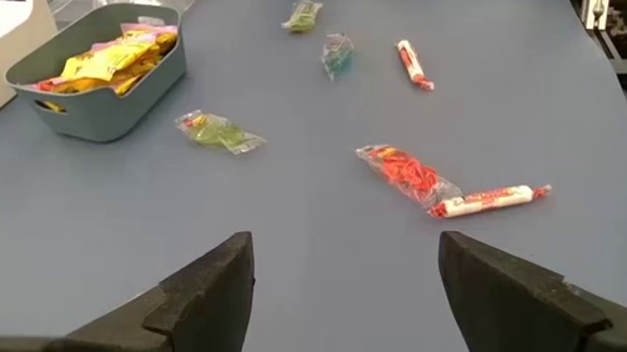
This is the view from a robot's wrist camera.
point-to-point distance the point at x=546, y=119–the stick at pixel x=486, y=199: 5 in
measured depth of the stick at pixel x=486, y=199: 11 in
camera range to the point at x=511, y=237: 11 in
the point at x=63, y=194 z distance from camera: 12 in
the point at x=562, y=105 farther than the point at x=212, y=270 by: 11 in
